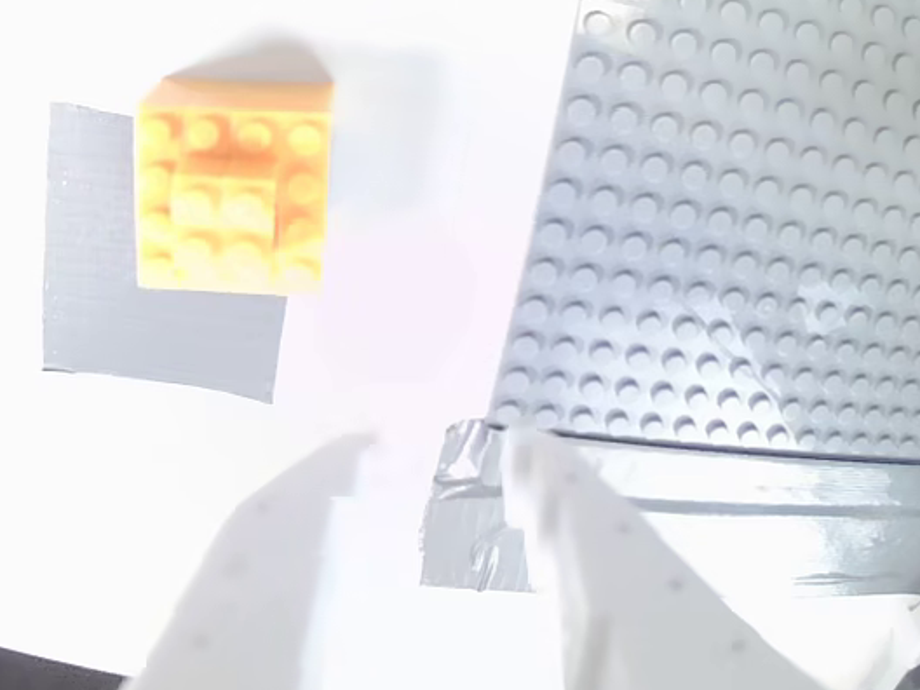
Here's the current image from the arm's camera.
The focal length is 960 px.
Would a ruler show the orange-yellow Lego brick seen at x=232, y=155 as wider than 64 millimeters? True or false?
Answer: False
